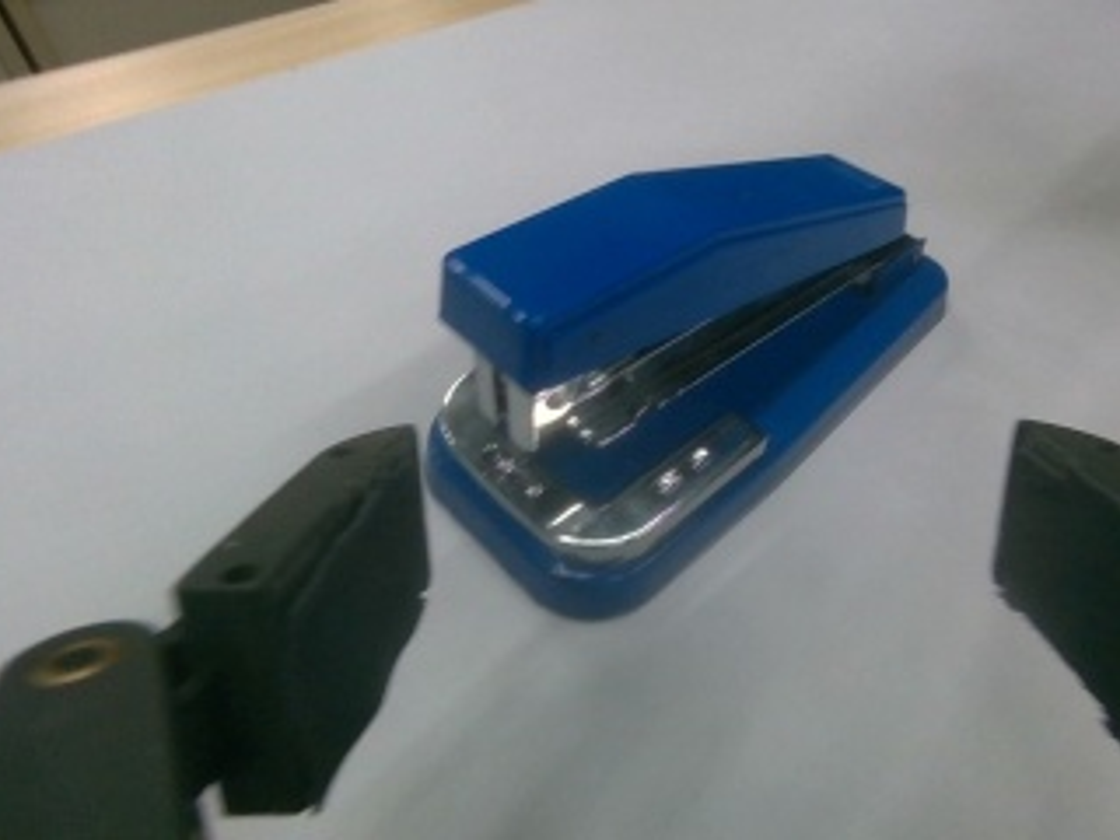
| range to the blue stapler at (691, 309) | 12.9 centimetres. |
